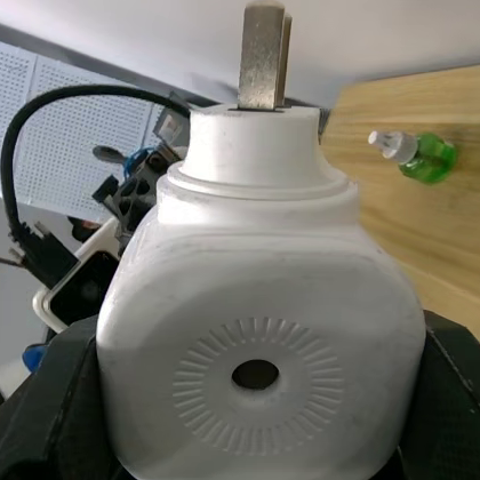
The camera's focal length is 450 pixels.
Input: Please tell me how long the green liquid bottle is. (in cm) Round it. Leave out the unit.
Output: 8
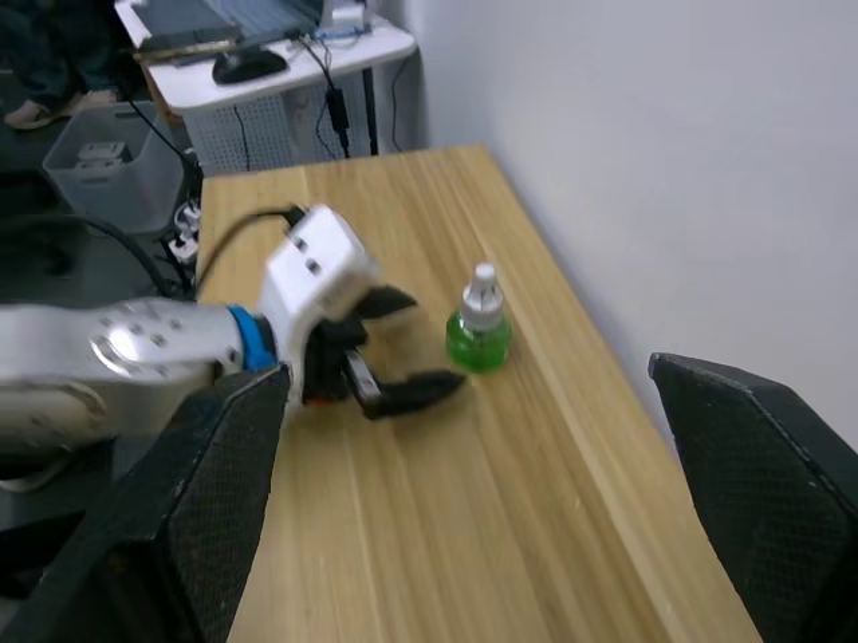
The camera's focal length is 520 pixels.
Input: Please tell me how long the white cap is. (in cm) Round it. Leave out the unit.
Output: 5
